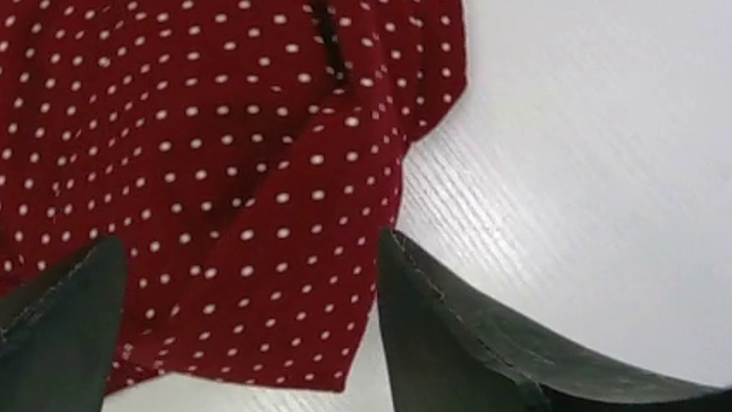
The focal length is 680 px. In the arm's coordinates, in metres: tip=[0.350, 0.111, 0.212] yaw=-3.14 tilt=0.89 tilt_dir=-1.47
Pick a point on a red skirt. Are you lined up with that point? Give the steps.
Red skirt: pixel (166, 69)
Where the gripper would land if lowered vertically: (291, 212)
Offset right in the picture ≈ -0.053 m
Offset up in the picture ≈ 0.055 m
Picture right, in the arm's axes = (cos(yaw), sin(yaw)) = (cos(-3.14), sin(-3.14)) = (-1.000, -0.002)
Picture up, in the arm's axes = (-sin(yaw), cos(yaw)) = (0.002, -1.000)
Move = offset right × picture right + offset up × picture up = -0.053 × (-1.000, -0.002) + 0.055 × (0.002, -1.000) = (0.053, -0.055) m
Goal = tip + move = (0.350, 0.111) + (0.053, -0.055) = (0.403, 0.056) m
Length of the move = √(0.053² + (-0.055)²) = 0.076 m
Lined up (within 0.02 m)? 0.076 ≥ 0.02, so no
